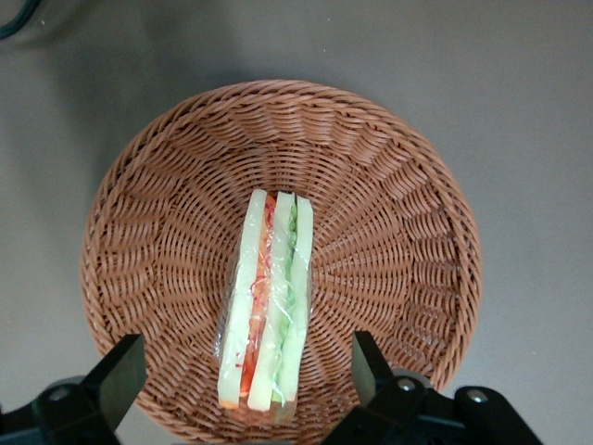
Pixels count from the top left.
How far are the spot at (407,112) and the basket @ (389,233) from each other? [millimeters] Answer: 101 mm
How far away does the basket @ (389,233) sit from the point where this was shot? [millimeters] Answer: 297 mm
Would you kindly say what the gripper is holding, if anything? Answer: The gripper isn't holding anything.
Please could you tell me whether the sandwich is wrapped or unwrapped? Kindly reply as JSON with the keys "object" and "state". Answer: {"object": "sandwich", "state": "wrapped"}
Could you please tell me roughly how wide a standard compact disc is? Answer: A standard compact disc is about 12 centimetres in diameter.
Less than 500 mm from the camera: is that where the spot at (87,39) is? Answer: yes
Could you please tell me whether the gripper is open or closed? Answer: It is open.
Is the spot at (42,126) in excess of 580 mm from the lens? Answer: no
